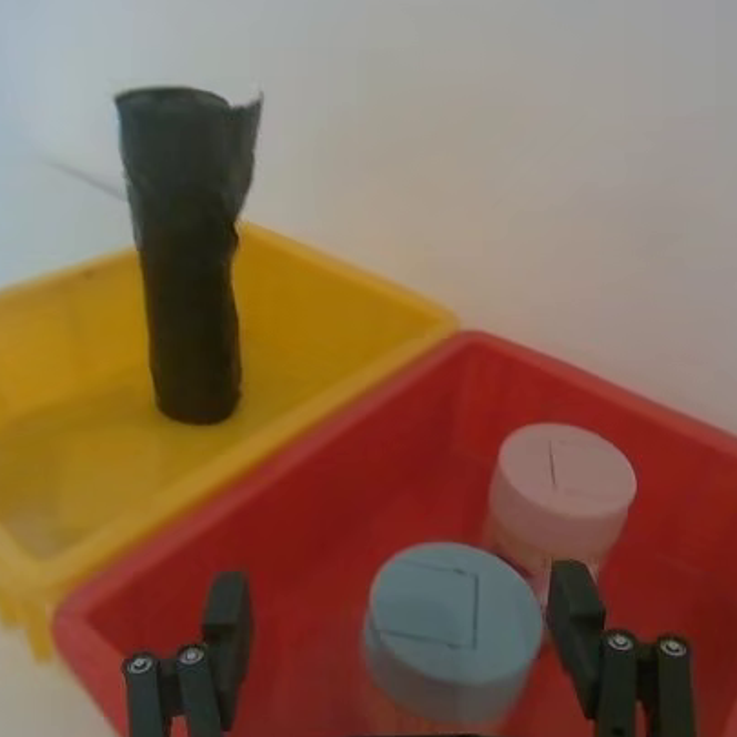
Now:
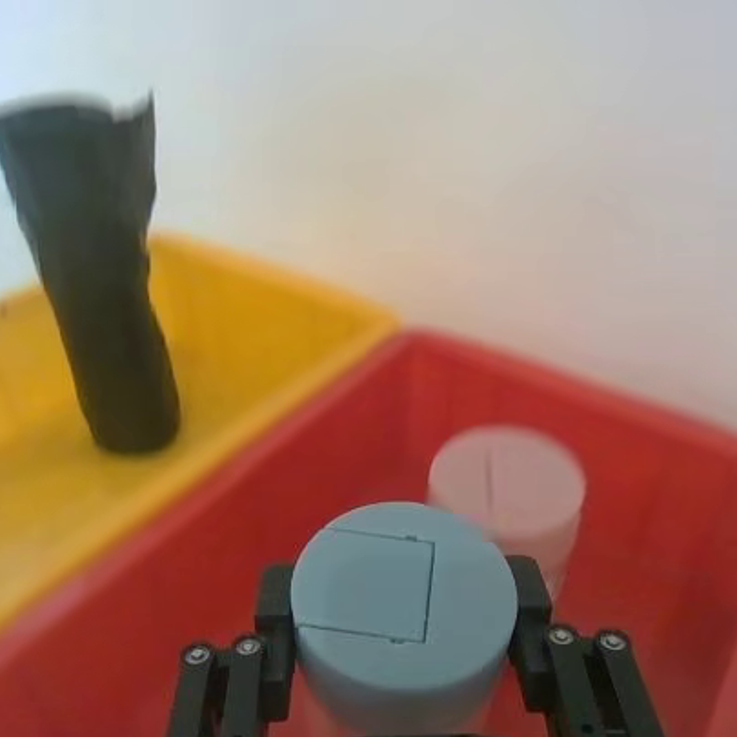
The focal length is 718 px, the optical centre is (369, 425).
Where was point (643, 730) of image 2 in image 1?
on the gripper
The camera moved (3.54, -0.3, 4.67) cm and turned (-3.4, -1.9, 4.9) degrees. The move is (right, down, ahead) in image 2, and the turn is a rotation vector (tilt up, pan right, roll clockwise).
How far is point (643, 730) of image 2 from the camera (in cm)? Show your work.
In image 1: it moves with the camera, so can't triangulate
Estimated depth: about 13.1 cm
